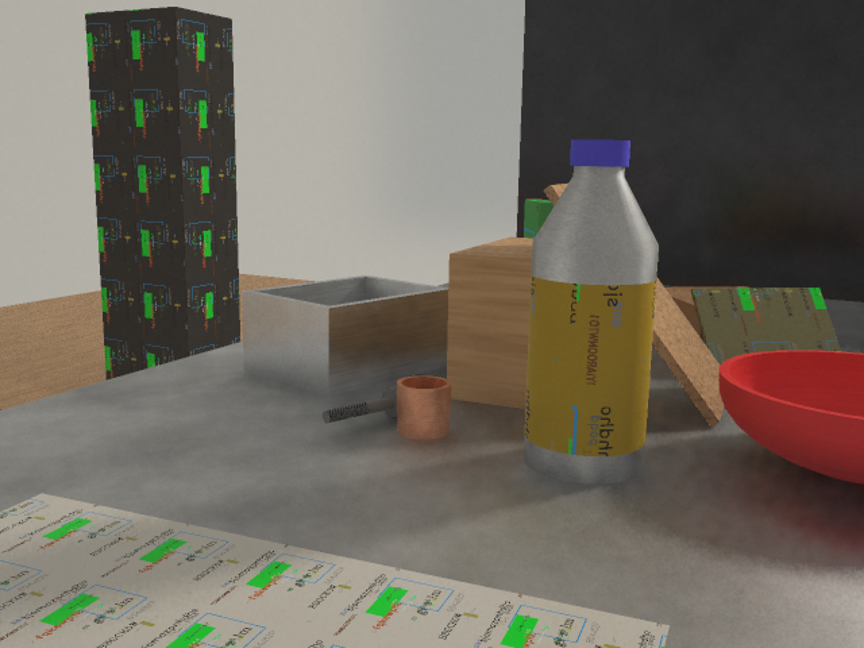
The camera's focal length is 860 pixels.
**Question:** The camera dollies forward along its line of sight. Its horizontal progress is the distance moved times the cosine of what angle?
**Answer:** ~11°

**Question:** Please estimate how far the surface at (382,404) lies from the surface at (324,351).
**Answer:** ~7.2 centimetres

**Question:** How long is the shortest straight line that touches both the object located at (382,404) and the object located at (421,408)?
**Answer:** ~0.8 centimetres

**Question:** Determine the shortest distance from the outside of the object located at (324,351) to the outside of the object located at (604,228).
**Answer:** ~16.1 centimetres

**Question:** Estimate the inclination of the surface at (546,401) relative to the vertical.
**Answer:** ~0°

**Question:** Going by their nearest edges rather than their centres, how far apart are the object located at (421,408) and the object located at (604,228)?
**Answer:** ~5.2 centimetres

